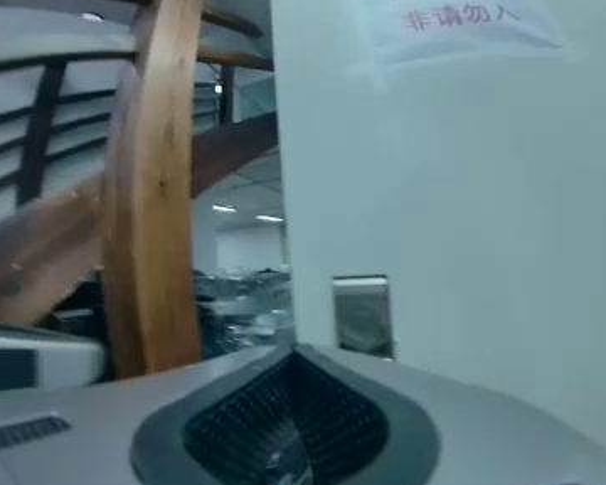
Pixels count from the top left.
What depth does the camera see the spot at pixel <120, 155> at?

44.8cm

Where along the depth axis is the spot at pixel <478, 10>, counting from the camera?

23.4cm

Which would the camera see as farther away: the spot at pixel <371, 341> or the spot at pixel <162, 347>?

the spot at pixel <162, 347>

What is the depth value of the spot at pixel <369, 118>?

29.3cm

Between the spot at pixel <371, 341> and the spot at pixel <478, 10>, what's the distance?

47.4cm

Find the depth of the spot at pixel <150, 196>.

45.4cm

What's the distance from my viewpoint to the spot at pixel <175, 270>?

50.3cm

Kindly provide the distance between the spot at pixel <120, 155> and the spot at pixel <175, 270>.

27.4cm

